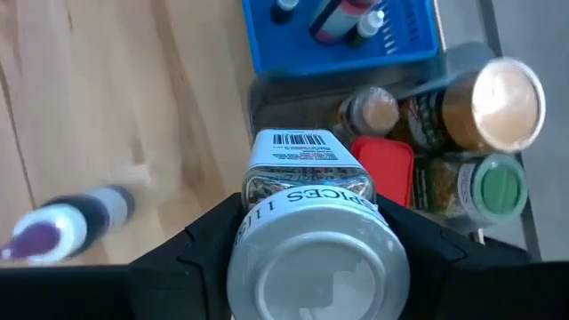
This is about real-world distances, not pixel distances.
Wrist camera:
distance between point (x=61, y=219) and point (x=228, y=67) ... 6.7 inches
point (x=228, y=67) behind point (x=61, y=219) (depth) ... 4.4 inches
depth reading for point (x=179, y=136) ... 9.7 inches
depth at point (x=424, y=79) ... 9.9 inches
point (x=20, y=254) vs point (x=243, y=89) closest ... Point (x=20, y=254)
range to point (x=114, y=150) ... 9.2 inches
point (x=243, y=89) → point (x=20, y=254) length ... 7.3 inches
